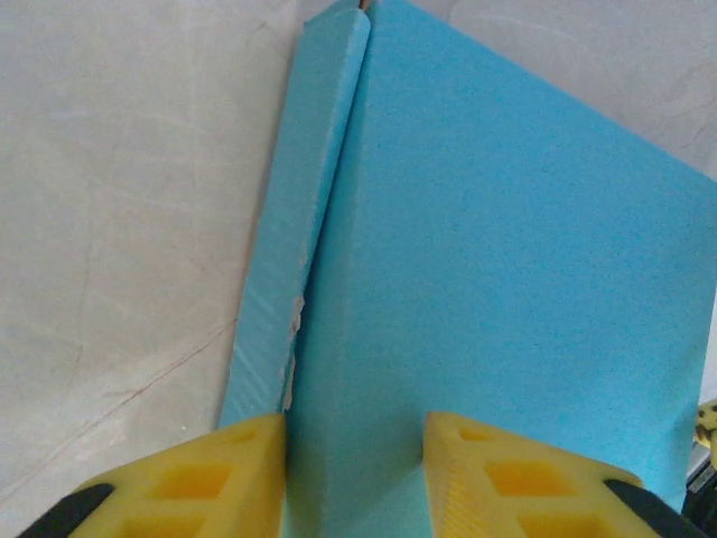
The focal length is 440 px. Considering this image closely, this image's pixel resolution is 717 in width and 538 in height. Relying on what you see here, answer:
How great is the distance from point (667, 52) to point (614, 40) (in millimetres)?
38

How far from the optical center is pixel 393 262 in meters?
0.09

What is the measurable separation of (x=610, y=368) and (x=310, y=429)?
10.3 cm

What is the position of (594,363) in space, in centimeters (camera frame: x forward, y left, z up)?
(13.2, -7.3, -2.8)

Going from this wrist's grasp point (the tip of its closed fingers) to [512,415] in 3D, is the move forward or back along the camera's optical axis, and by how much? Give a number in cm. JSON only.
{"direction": "forward", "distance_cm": 2.0}

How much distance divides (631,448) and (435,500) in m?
0.11

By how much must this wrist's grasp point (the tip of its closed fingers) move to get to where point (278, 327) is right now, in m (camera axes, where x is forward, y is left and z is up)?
(0.000, 0.016, 0.023)

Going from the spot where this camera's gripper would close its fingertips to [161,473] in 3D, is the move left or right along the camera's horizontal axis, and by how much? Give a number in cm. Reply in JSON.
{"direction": "left", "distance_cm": 3.0}

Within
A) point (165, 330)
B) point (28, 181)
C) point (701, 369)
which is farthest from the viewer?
point (701, 369)

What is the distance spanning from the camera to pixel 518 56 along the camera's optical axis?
0.14m

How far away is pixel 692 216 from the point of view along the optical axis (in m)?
0.15

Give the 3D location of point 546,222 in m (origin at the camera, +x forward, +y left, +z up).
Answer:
(0.113, -0.050, 0.012)

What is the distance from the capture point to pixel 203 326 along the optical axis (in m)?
0.11

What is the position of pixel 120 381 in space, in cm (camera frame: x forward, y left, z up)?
(10.5, 5.6, -2.7)

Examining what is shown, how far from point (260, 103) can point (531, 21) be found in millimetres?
96

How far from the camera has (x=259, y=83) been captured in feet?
0.34

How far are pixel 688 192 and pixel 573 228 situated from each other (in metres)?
0.06

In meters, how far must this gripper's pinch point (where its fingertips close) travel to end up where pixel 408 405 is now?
0.01

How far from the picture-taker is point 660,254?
0.15 m

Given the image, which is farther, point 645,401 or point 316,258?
point 645,401

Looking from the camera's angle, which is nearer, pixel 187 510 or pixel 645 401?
pixel 187 510

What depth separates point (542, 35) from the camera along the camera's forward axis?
0.14 metres

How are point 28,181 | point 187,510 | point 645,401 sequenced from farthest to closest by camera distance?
point 645,401, point 28,181, point 187,510

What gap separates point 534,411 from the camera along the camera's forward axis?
0.12m

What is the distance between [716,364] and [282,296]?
0.34m

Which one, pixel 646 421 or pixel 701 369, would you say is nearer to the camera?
pixel 646 421

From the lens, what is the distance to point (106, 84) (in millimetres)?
88
